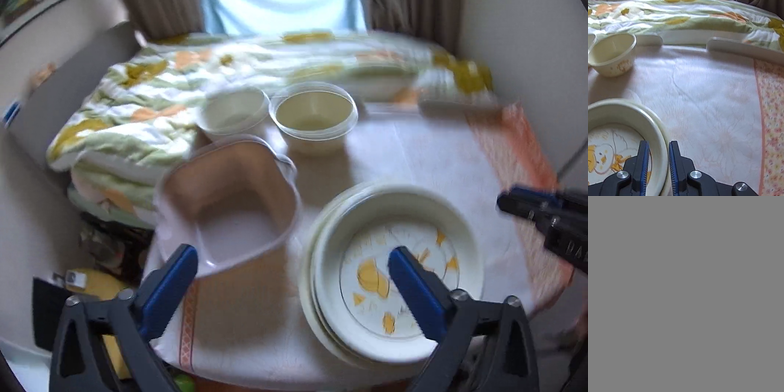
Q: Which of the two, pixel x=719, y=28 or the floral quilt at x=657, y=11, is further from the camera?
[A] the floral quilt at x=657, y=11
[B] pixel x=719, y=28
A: A
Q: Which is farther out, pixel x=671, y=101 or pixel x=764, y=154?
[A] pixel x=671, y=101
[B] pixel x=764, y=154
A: A
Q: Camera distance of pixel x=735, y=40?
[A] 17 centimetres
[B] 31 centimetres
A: B
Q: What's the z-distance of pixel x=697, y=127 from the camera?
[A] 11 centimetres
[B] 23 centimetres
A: B
